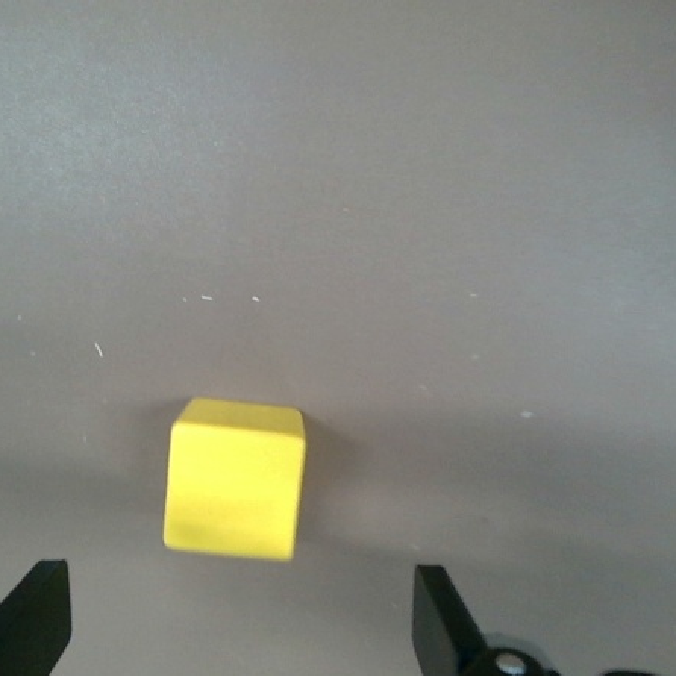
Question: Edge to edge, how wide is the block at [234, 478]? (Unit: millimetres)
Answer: about 52 millimetres

